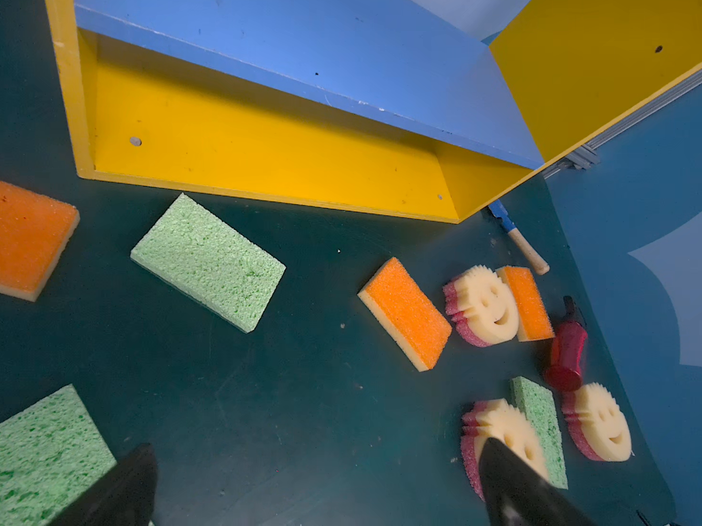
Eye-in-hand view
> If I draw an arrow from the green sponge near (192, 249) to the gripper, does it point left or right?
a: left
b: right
b: right
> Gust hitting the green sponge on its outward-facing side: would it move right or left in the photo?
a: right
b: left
a: right
